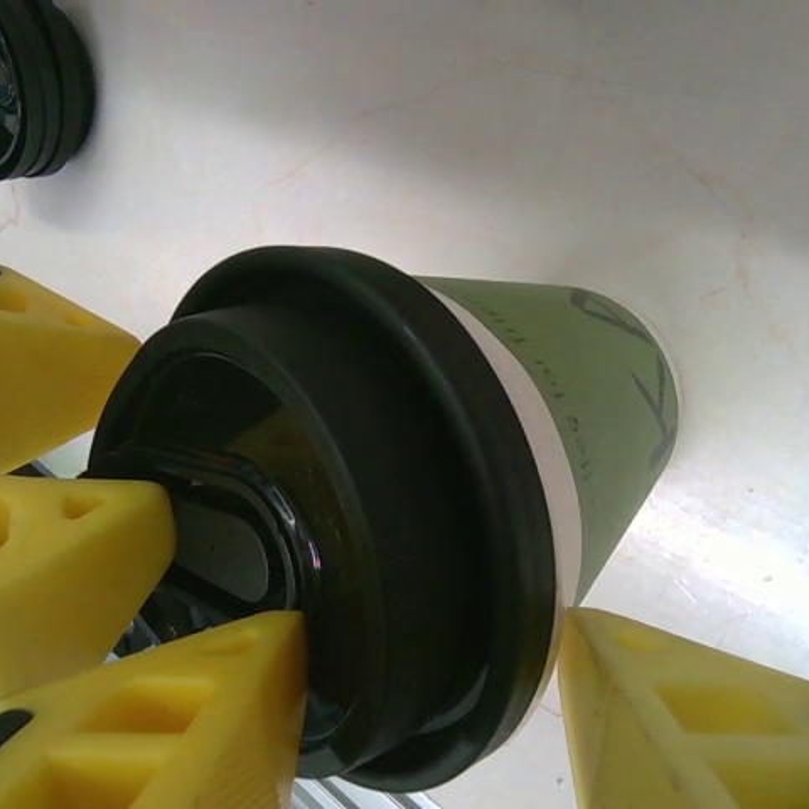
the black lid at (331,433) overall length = 0.09 meters
